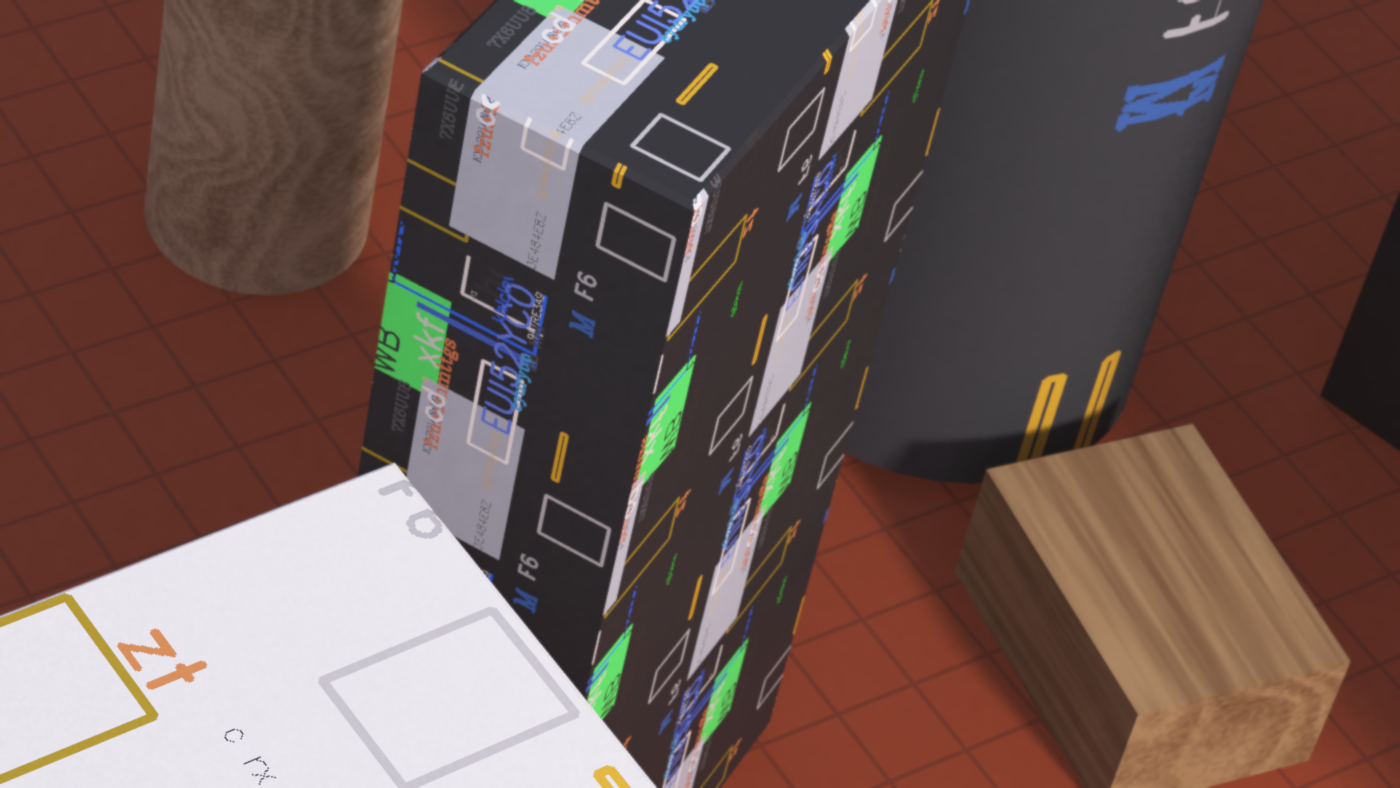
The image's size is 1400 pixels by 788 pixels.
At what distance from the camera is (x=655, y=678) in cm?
58.7

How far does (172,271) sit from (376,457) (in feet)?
0.615

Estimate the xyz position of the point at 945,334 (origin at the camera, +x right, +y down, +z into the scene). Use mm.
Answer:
(40, -10, 688)

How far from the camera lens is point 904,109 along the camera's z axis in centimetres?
56.3

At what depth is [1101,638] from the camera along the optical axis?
66.7 centimetres

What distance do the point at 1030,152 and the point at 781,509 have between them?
83 millimetres

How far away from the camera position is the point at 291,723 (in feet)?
1.289

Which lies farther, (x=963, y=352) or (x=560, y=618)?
(x=963, y=352)

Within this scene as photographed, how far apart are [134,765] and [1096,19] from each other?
0.291 meters

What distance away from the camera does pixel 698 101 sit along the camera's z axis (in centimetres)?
50.5

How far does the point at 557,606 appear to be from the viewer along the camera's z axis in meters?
0.547

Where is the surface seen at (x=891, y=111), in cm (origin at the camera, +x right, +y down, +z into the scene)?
(2.5, -3.7, 55.7)

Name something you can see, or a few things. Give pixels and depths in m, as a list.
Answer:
- block (1149, 614): 0.672 m

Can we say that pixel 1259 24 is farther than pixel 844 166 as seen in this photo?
Yes

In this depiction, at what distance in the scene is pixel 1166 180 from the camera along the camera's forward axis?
0.675 meters

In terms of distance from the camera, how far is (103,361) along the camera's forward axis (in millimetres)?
708

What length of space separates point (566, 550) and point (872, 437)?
176mm

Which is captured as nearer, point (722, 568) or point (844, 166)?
point (844, 166)
